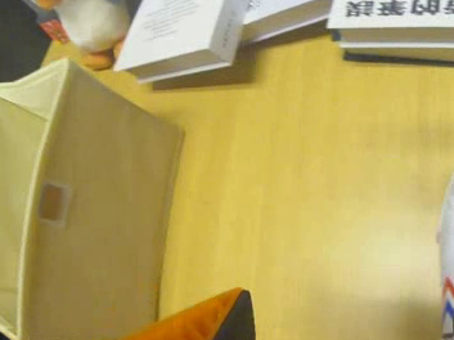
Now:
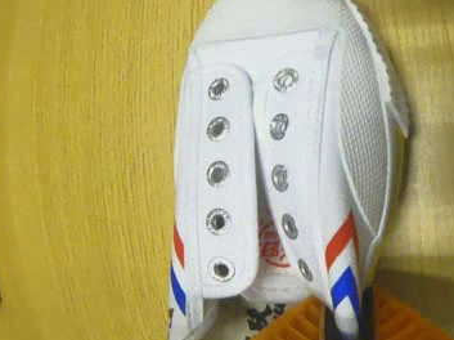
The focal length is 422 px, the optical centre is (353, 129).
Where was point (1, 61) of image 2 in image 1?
[212, 148]
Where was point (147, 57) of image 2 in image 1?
[380, 181]
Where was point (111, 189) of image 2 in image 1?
[331, 267]
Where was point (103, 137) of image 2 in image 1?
[332, 230]
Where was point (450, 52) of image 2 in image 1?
out of view
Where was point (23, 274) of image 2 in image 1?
hidden
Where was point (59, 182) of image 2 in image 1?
[275, 256]
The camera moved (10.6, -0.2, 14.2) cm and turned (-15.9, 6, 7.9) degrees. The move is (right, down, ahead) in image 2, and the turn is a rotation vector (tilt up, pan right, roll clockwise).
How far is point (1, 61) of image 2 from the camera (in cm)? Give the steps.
Same point in image 1: (212, 148)
Lens distortion: too large to triangulate
Estimated depth ≈ 26.6 cm
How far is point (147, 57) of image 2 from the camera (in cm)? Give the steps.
Same point in image 1: (380, 181)
Lens distortion: too large to triangulate
Estimated depth ≈ 22.3 cm
